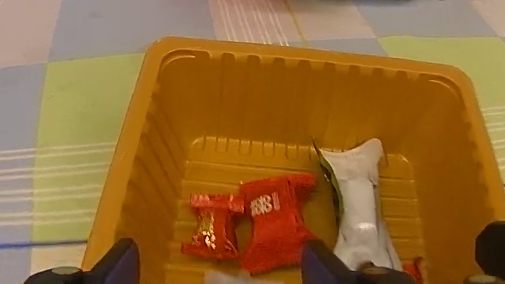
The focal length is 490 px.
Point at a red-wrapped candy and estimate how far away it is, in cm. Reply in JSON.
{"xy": [214, 240], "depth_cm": 26.9}
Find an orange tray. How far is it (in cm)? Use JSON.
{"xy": [218, 116], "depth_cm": 32.9}
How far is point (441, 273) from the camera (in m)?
0.258
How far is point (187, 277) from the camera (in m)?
0.270
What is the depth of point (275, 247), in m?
0.261
